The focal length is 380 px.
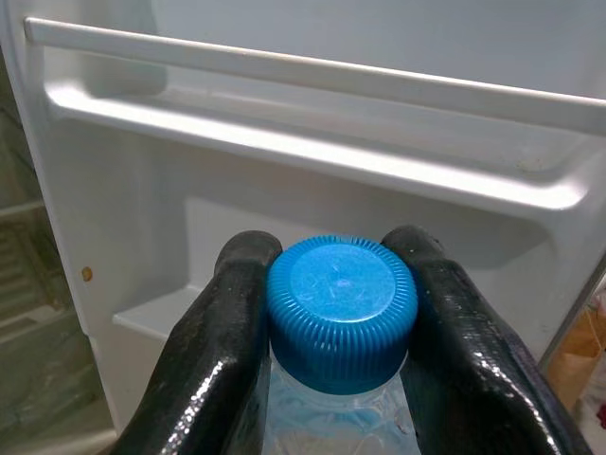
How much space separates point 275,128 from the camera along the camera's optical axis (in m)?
0.24

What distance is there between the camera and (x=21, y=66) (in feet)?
0.76

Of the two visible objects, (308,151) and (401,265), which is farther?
(308,151)

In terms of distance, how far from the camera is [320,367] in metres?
0.07

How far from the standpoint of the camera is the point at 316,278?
7.5 centimetres

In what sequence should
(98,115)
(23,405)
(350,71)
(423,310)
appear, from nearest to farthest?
(423,310) < (350,71) < (98,115) < (23,405)

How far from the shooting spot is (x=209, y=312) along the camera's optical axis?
6.3 cm

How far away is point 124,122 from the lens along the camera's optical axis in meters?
0.26

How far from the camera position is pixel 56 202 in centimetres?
28.6

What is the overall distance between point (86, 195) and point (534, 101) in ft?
1.01

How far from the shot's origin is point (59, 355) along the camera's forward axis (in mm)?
568

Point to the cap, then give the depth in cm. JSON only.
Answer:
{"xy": [341, 307], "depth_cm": 6.9}

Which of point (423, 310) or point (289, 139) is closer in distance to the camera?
point (423, 310)

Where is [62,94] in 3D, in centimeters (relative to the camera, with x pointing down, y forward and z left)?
(-8.8, 25.2, 16.1)

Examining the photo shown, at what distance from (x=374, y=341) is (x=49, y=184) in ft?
0.97

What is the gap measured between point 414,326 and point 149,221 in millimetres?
323

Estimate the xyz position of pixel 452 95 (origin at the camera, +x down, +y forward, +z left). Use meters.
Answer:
(-0.057, 0.167, -0.066)

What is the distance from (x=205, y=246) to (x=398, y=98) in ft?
0.77
